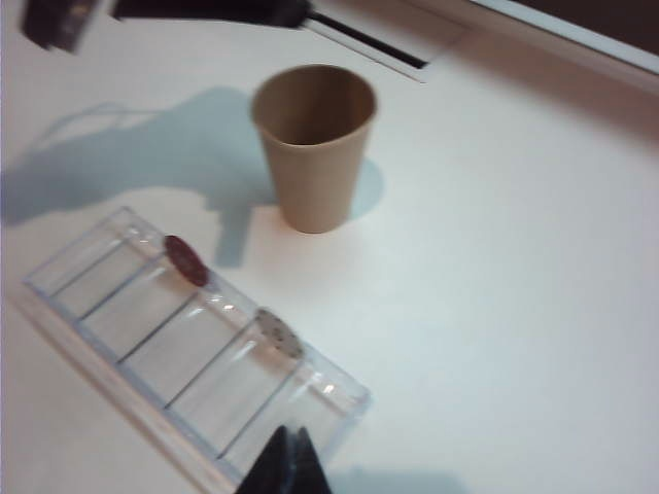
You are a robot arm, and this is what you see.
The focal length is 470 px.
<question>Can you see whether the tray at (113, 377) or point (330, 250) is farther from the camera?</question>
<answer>Point (330, 250)</answer>
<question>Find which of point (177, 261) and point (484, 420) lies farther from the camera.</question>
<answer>Point (177, 261)</answer>
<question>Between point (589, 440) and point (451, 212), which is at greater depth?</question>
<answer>Point (451, 212)</answer>
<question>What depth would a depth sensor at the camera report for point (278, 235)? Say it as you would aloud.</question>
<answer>Thirty-three centimetres</answer>
